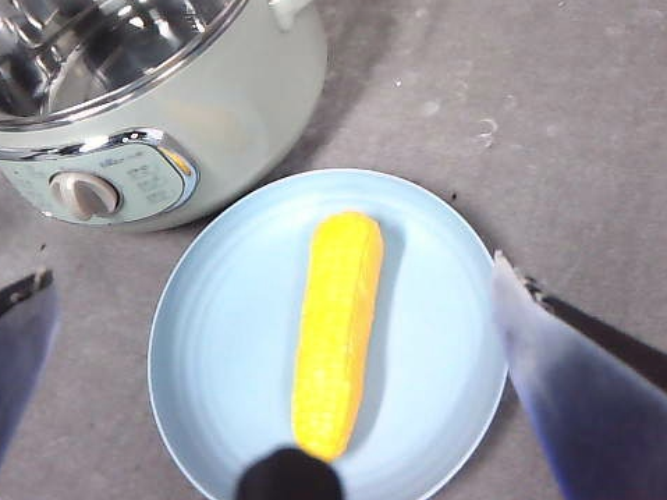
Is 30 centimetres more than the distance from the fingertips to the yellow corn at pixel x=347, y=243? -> yes
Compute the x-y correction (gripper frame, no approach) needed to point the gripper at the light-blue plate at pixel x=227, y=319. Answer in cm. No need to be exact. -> left: 3 centimetres, then down: 15 centimetres
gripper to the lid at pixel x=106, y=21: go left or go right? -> left
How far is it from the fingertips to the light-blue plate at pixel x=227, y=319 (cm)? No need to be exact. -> 26 centimetres
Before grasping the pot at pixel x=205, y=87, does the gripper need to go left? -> yes
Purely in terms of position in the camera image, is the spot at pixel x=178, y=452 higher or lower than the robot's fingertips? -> lower
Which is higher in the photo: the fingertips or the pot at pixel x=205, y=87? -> the pot at pixel x=205, y=87
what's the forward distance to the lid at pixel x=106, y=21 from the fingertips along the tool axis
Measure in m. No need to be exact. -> 0.39 metres
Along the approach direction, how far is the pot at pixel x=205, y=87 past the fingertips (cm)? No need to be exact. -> 22 centimetres
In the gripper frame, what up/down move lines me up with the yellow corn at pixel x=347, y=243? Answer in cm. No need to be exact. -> down: 9 centimetres
